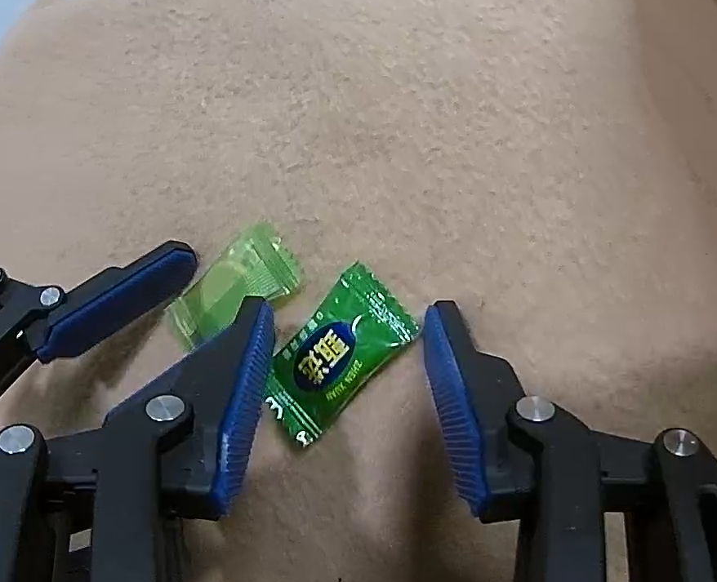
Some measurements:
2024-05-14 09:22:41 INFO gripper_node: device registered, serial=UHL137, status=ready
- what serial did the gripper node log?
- Serial UHL137
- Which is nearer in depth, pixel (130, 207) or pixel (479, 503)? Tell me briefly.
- Going with pixel (479, 503).
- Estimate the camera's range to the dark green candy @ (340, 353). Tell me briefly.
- 5 in from the camera.
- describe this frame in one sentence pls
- Black gripper jaws with blue ridged pads are positioned around a shiny dark green wrapped packet, with a lighter green one beside it, on a fuzzy beige surface.
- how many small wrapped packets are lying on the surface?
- There are two wrapped packets.
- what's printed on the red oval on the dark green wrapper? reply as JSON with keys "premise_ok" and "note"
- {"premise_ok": false, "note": "The oval on the dark green wrapper is blue, not red, with yellow characters on it."}
